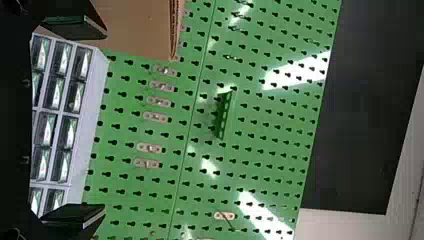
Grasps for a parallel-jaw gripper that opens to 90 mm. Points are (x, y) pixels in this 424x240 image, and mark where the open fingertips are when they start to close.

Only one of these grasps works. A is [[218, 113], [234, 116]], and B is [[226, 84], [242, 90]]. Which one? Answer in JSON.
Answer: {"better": "A", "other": "misses"}

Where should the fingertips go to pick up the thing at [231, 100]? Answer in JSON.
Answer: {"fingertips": [[218, 107], [236, 111]]}

